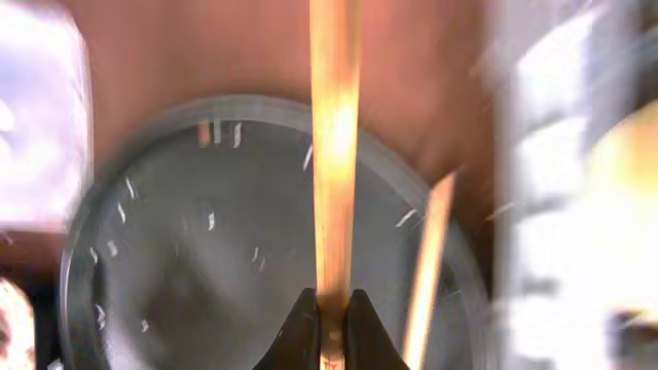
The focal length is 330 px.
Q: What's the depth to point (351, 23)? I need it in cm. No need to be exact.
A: 7cm
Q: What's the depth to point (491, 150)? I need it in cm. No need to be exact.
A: 22cm
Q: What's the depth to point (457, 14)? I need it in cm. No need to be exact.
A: 22cm
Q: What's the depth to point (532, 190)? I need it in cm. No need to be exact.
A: 19cm
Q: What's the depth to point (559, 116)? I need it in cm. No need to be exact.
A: 19cm
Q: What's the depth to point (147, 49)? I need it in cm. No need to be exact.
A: 28cm
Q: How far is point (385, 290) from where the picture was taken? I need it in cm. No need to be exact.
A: 24cm
